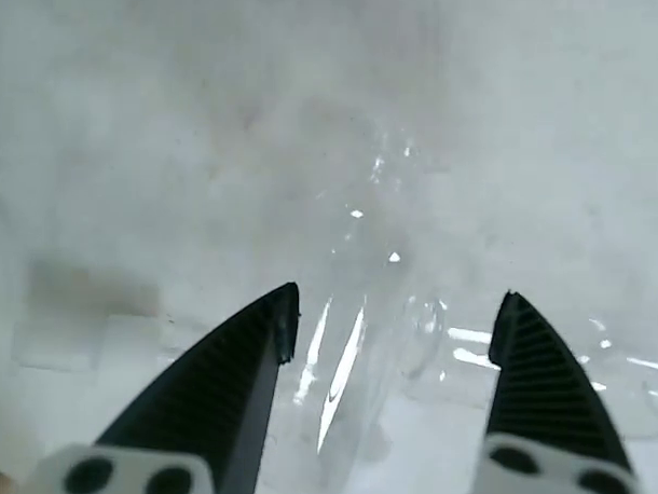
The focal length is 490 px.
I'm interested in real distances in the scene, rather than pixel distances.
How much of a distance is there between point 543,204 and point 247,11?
0.123 m

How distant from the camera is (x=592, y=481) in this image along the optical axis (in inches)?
2.79

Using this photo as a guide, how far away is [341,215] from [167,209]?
0.202 feet

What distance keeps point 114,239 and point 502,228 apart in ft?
0.461

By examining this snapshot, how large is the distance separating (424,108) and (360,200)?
0.038 m

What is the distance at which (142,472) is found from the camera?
72 millimetres

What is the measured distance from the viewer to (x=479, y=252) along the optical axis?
0.179 m

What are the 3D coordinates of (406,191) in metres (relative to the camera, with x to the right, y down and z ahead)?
(0.028, -0.020, 0.175)

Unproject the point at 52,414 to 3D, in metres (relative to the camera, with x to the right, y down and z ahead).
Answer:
(-0.109, 0.066, 0.194)

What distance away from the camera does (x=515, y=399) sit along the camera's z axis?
91mm

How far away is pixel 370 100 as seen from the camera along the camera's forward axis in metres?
0.167

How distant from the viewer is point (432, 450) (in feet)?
0.653

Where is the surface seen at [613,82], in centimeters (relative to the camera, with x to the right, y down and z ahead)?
(9.7, -5.6, 16.6)

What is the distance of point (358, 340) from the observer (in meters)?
0.186

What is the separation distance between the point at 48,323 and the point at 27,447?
6.0 centimetres

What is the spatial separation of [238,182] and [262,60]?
41mm

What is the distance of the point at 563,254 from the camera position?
0.185 meters

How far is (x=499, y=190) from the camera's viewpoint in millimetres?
177
